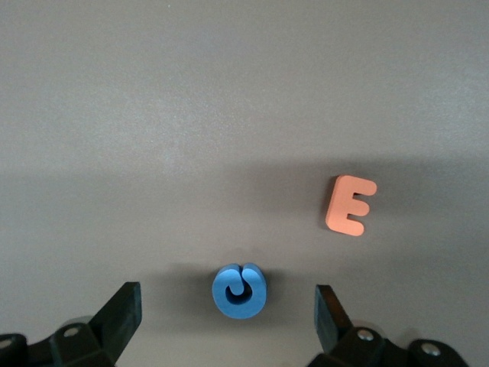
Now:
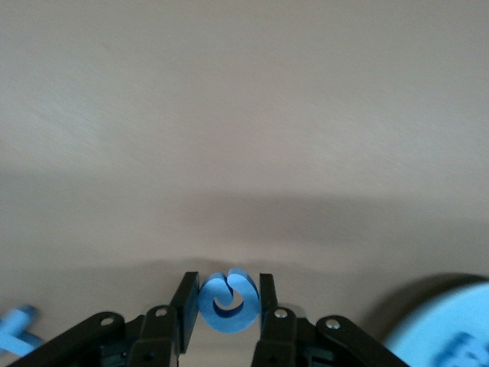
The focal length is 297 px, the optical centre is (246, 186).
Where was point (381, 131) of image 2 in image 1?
out of view
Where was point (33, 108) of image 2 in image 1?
[402, 130]
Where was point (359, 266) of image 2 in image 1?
out of view
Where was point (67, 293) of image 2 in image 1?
[442, 321]
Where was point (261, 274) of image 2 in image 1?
on the gripper
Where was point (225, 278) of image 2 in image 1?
moved
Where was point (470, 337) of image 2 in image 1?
out of view
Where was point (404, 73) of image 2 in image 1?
out of view
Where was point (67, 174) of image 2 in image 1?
[440, 197]
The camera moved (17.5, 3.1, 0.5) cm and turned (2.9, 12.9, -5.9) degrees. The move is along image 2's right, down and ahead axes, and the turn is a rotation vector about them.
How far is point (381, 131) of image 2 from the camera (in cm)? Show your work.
In image 1: out of view, so can't triangulate
Depth by eye ≈ 20.3 cm
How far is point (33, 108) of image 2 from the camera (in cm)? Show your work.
In image 1: (402, 130)
Lens distortion: small
Corrected for the turn = (402, 130) rotated by (-2.9, -12.9, 5.9) degrees = (327, 161)
Shift in x = 327 - 33 = 294 px
Pixels from centre = 327 - 246 = 81 px
Depth = (focal length · move right - pixels from centre · move ahead) / shift = (297 · 17.5 - 81 · 0.5) / 294 = (5197.5 - 40.5) / 294 = 5157 / 294 = 17.5 cm
